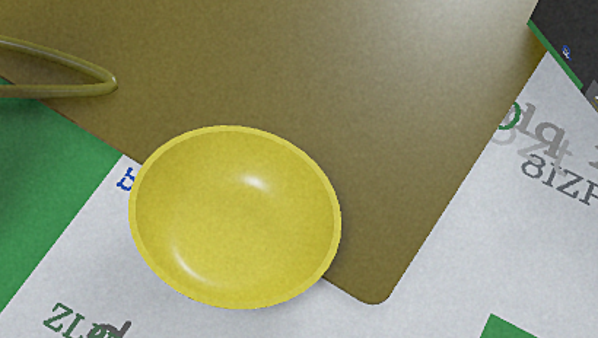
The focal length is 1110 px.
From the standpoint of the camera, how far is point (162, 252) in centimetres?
46.1

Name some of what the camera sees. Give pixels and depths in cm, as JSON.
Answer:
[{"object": "bowl", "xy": [234, 217], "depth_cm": 48.2}]

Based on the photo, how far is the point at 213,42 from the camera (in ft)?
1.78

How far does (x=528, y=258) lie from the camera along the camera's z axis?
50.3cm

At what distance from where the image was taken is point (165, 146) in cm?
47.3

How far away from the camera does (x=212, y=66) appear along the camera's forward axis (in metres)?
0.53

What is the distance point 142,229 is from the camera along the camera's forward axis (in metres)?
0.46

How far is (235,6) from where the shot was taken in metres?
0.56

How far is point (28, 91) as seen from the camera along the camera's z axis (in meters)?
0.50
